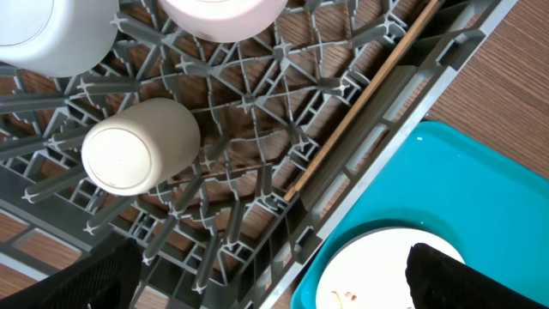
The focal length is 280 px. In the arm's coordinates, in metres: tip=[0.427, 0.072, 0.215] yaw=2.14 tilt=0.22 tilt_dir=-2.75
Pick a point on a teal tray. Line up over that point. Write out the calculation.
Teal tray: at (450, 190)
Going straight down, the gripper lands at: (266, 141)
Gap right in the picture ~ 0.217 m
Gap up in the picture ~ -0.059 m
Picture right, in the arm's axes = (cos(yaw), sin(yaw)) = (cos(2.14), sin(2.14)) = (-0.539, 0.842)
Picture up, in the arm's axes = (-sin(yaw), cos(yaw)) = (-0.842, -0.539)
Move = gap right * picture right + gap up * picture up = 0.217 * (-0.539, 0.842) + (-0.059) * (-0.842, -0.539) = (-0.067, 0.215) m
Target = tip + move = (0.427, 0.072) + (-0.067, 0.215) = (0.360, 0.287) m
Length of the move = sqrt((-0.067)**2 + 0.215**2) = 0.225 m
Lined up before moving (within 0.02 m)? 0.225 >= 0.02, so no
